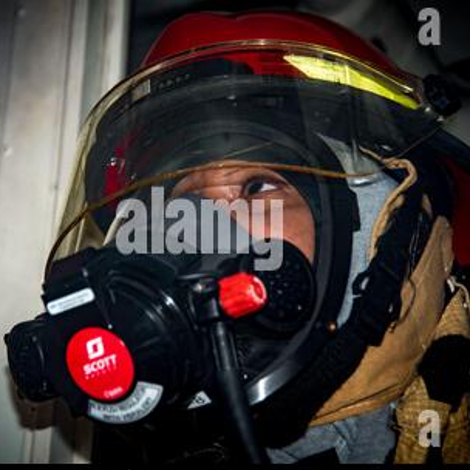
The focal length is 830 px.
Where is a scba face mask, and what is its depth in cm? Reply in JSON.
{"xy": [173, 288], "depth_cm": 52.5}
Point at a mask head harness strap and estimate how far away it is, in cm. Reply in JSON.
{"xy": [357, 325], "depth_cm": 57.0}
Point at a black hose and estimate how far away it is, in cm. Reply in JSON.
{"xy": [234, 393], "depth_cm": 49.8}
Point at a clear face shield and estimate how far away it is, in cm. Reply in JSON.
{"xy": [238, 138], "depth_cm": 61.8}
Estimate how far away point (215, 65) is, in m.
0.61
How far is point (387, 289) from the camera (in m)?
0.58
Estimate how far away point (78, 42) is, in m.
0.83
